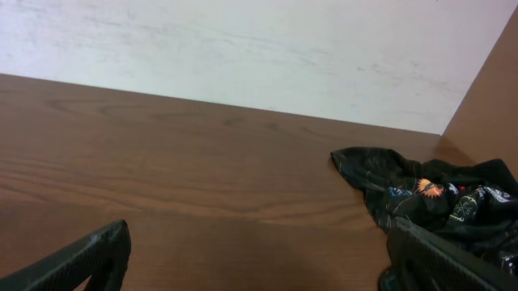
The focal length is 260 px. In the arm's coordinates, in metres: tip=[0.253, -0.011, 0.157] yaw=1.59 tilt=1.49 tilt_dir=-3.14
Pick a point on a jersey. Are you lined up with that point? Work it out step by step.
Jersey: pixel (430, 204)
Where the gripper would land if it went straight down: below the picture
Gap right in the picture ≈ 0.268 m
Gap up in the picture ≈ 0.218 m
Picture right, in the arm's axes = (cos(yaw), sin(yaw)) = (cos(1.59), sin(1.59)) = (-0.019, 1.000)
Picture up, in the arm's axes = (-sin(yaw), cos(yaw)) = (-1.000, -0.019)
Move = gap right × picture right + gap up × picture up = 0.268 × (-0.019, 1.000) + 0.218 × (-1.000, -0.019) = (-0.223, 0.264) m
New position = tip + move = (0.253, -0.011) + (-0.223, 0.264) = (0.030, 0.253) m
Distance to move = √((-0.223)² + 0.264²) = 0.346 m
Lined up (within 0.02 m)? 0.346 ≥ 0.02, so no
